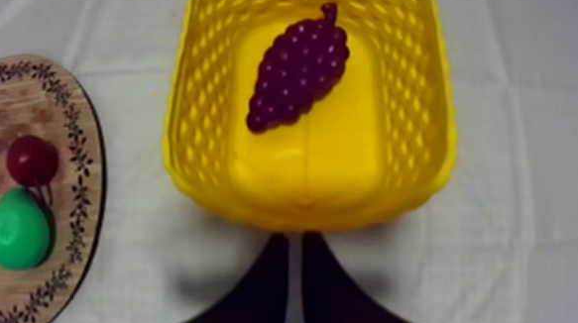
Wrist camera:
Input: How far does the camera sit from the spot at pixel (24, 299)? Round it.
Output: 28 cm
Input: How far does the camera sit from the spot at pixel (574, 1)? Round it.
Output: 39 cm
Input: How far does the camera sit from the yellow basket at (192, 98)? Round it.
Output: 26 cm
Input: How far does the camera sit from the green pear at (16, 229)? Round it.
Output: 25 cm
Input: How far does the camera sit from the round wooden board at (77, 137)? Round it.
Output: 32 cm
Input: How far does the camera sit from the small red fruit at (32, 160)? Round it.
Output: 28 cm
